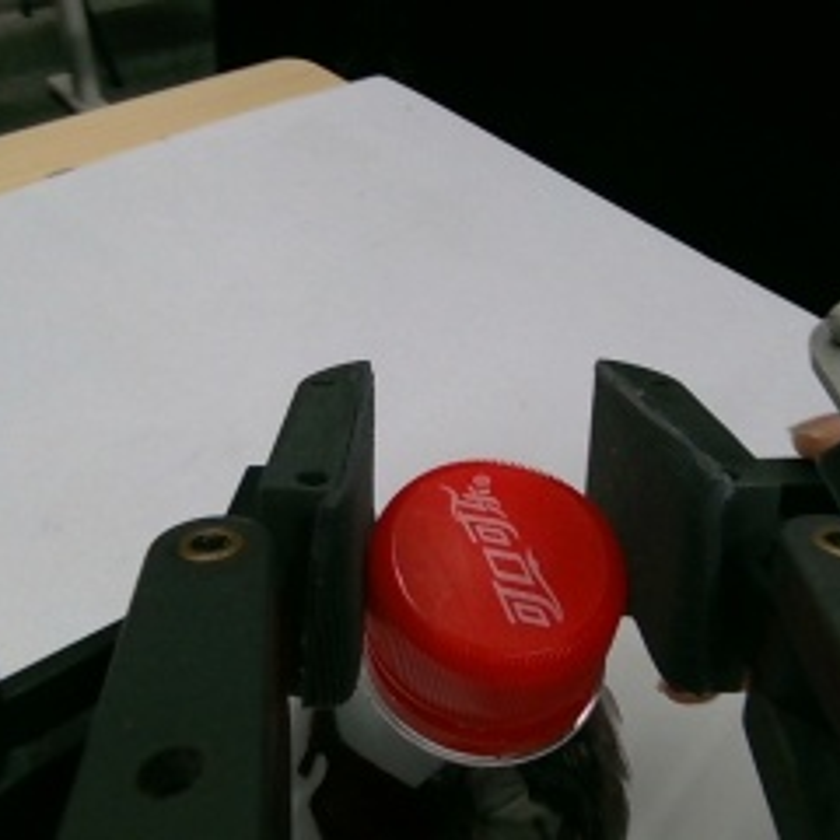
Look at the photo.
estimated width of the red cap @ (495, 596) (m) = 0.03
distance camera to the red cap @ (495, 596) (m) = 0.08
